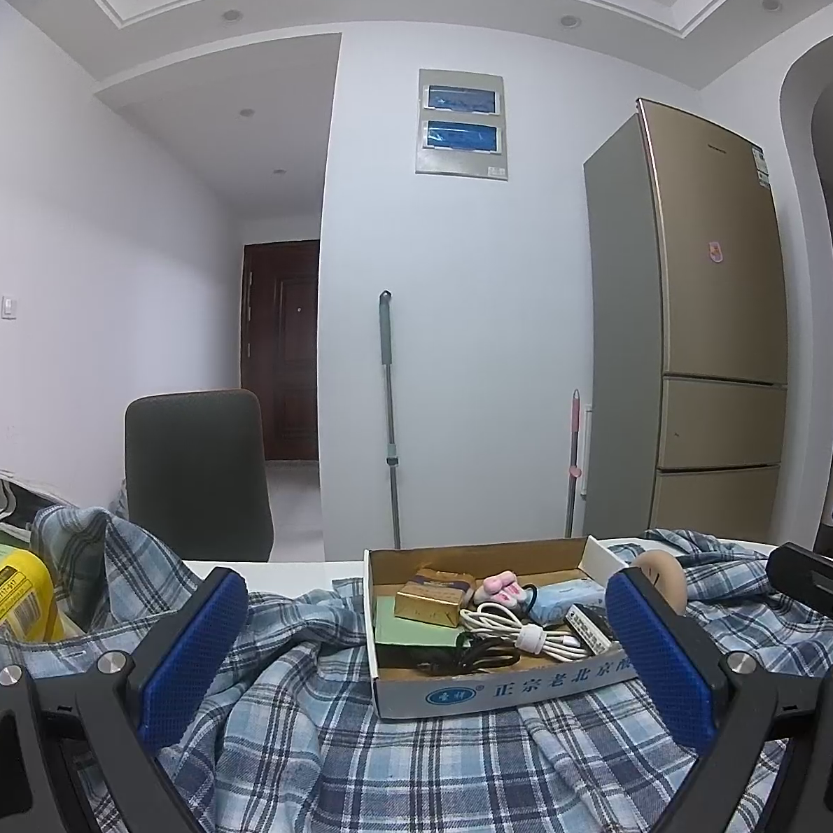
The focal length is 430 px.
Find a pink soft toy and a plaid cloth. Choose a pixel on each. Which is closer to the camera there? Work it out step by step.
Pink soft toy: pixel (500, 586), depth: about 36.9 cm
Plaid cloth: pixel (286, 764), depth: about 18.5 cm
Compare the depths: 18.5 < 36.9
Closer to the camera: plaid cloth
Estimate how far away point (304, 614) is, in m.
0.31
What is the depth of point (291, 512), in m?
2.87
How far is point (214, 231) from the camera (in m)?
2.99
